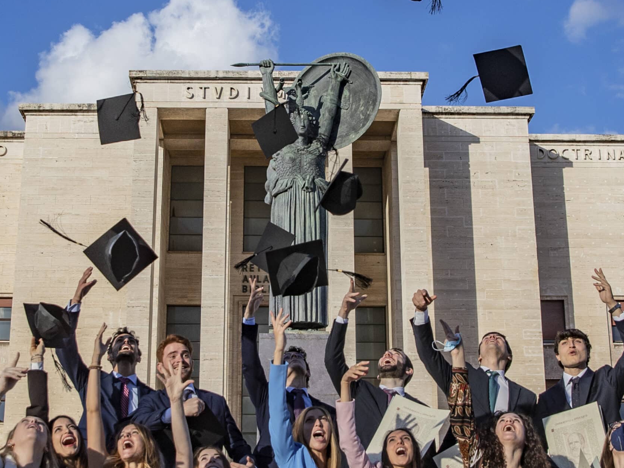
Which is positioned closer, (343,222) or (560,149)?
(343,222)

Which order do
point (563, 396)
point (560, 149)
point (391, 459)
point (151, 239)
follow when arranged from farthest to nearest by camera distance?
1. point (560, 149)
2. point (151, 239)
3. point (563, 396)
4. point (391, 459)

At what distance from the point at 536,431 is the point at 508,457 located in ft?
2.22

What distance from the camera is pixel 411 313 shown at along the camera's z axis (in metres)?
20.8

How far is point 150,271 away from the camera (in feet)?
66.8

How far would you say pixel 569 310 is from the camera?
78.5ft

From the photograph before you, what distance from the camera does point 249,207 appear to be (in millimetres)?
24196

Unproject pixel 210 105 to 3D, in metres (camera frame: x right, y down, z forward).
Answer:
(-2.52, -3.17, 21.85)

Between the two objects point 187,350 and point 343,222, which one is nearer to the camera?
point 187,350

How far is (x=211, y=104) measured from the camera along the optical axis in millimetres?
21879

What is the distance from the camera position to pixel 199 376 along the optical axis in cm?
2025

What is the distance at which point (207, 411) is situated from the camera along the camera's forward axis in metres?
6.02

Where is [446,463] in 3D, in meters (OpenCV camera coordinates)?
(0.88, 1.50, 5.74)

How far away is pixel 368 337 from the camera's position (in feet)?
76.5

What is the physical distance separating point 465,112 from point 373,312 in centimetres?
592

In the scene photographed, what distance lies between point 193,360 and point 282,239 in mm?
14480

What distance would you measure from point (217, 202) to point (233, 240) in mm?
2898

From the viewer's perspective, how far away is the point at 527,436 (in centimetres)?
510

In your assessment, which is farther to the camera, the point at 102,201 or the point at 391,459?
the point at 102,201

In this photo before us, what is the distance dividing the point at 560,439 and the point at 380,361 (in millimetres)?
1329

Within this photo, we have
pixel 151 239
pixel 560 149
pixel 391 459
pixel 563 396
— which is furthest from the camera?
pixel 560 149

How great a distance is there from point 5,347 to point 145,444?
1941cm

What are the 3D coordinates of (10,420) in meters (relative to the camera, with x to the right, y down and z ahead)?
(-6.65, 4.12, 19.01)
